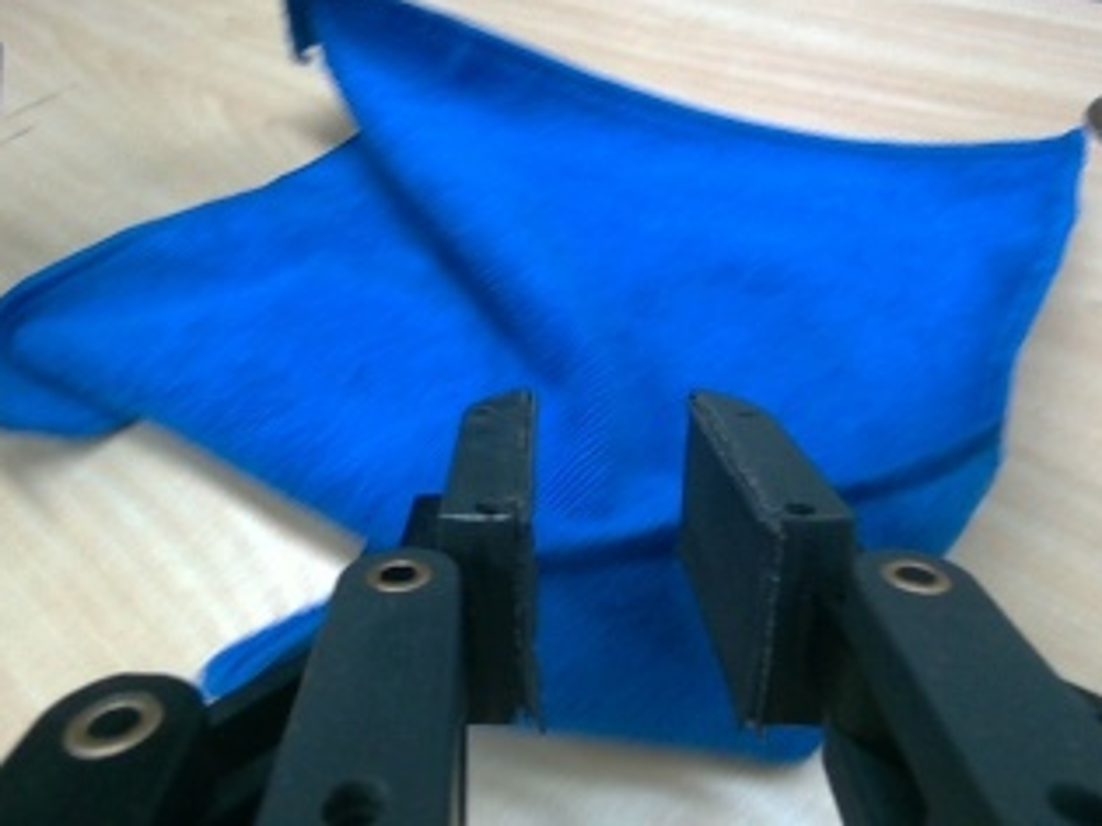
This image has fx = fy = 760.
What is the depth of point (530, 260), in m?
0.201
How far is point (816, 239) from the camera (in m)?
0.227
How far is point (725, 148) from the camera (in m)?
0.258
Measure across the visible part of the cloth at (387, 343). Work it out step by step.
True size ≈ 26.1 cm
Opposite edges: (37, 274), (998, 464)
Size in pixels = √((998 − 37)² + (464 − 274)²) = 980 px
